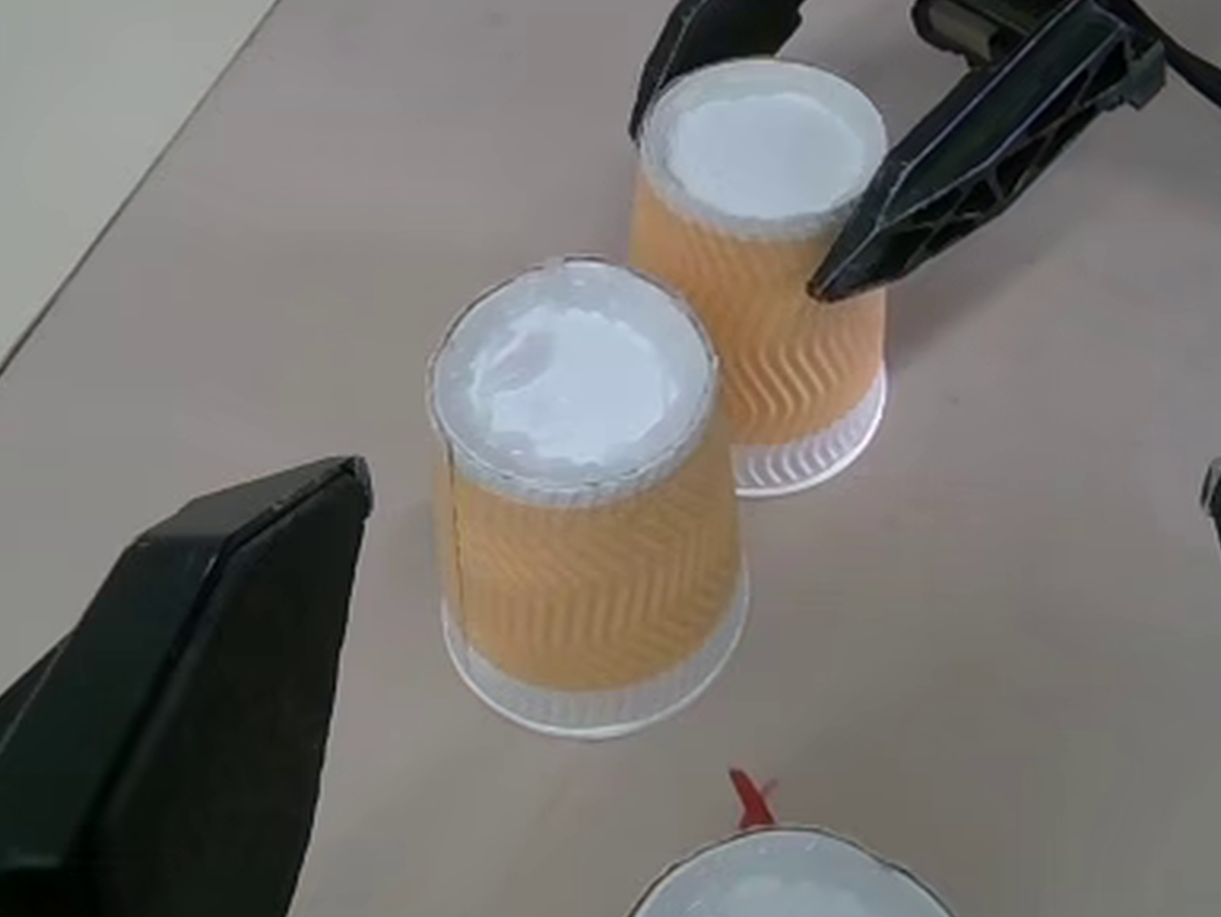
Quick check: width of the cup at pixel (591, 544)? Tell me briefly.
Looks like 5.6 cm.
